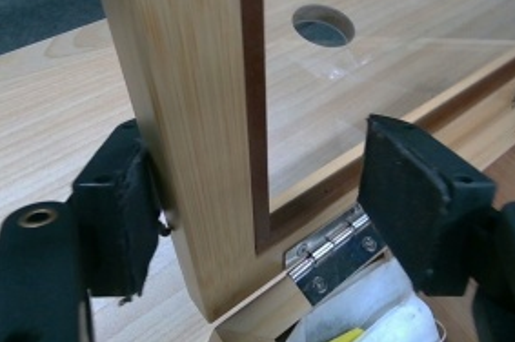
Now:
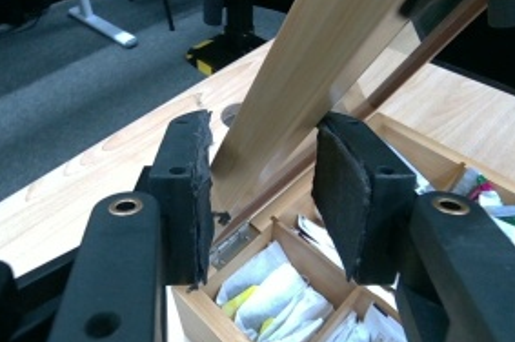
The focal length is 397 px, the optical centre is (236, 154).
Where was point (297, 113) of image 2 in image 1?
moved
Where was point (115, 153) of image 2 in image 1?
hidden
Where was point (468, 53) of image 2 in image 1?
out of view
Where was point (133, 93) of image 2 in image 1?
out of view
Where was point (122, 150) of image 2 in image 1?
hidden
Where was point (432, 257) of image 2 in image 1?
on the gripper
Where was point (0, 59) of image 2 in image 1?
out of view
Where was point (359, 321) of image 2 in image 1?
out of view
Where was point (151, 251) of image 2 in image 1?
on the gripper
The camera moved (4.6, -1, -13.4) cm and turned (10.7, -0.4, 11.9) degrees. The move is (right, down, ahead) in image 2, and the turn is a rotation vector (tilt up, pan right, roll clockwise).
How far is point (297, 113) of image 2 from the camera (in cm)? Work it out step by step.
In image 1: it moved, so can't triangulate
Depth by eye ≈ 8.9 cm
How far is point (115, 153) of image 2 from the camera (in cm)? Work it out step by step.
In image 1: hidden, so can't triangulate
Depth by eye ≈ 41.7 cm
